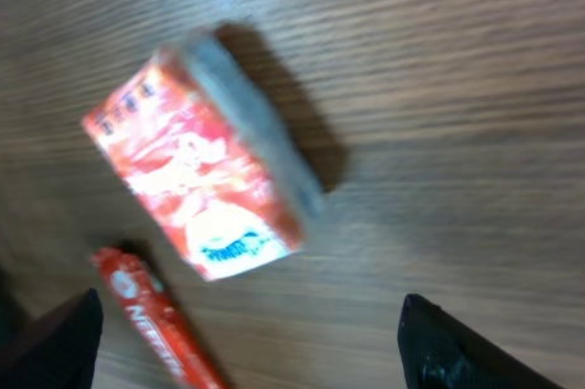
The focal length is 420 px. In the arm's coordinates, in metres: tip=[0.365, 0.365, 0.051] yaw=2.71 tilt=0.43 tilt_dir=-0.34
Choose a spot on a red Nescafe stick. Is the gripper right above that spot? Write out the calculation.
Red Nescafe stick: pixel (152, 314)
Spot straight below the gripper: (299, 226)
Gap right in the picture: about -0.074 m
Gap up in the picture: about -0.083 m
Picture right, in the arm's axes = (cos(yaw), sin(yaw)) = (cos(2.71), sin(2.71)) = (-0.908, 0.418)
Picture up, in the arm's axes = (-sin(yaw), cos(yaw)) = (-0.418, -0.908)
Move = gap right * picture right + gap up * picture up = -0.074 * (-0.908, 0.418) + (-0.083) * (-0.418, -0.908) = (0.102, 0.044) m
Goal = tip + move = (0.365, 0.365) + (0.102, 0.044) = (0.467, 0.409) m
Distance to move = sqrt(0.102^2 + 0.044^2) = 0.111 m
Lined up (within 0.02 m)? 0.111 >= 0.02, so no
